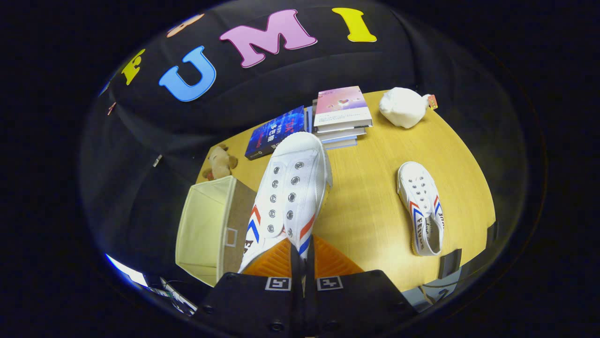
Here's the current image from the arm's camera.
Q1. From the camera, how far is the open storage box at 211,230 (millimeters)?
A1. 383 millimetres from the camera.

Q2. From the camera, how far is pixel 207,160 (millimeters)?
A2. 824 millimetres from the camera.

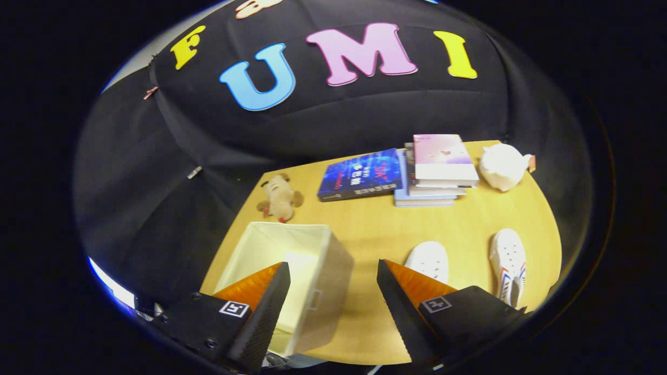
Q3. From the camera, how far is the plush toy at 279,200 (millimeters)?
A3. 597 millimetres from the camera.

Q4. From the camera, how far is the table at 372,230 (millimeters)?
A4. 445 millimetres from the camera.

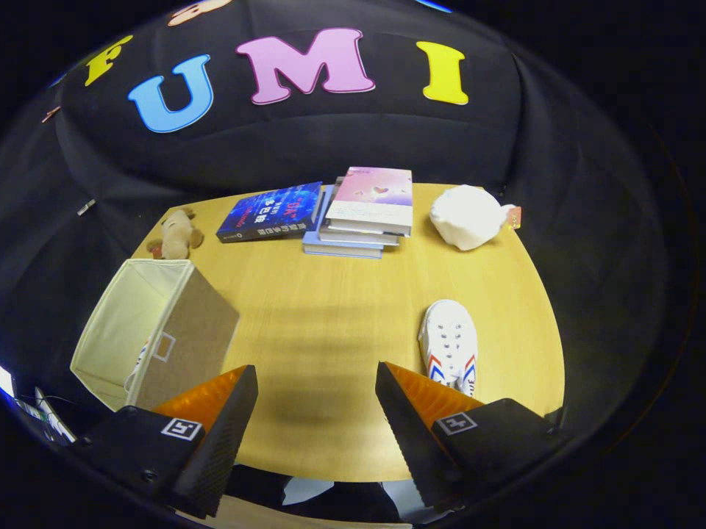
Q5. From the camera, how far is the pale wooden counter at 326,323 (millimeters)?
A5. 392 millimetres from the camera.

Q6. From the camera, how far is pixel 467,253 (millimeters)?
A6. 481 millimetres from the camera.

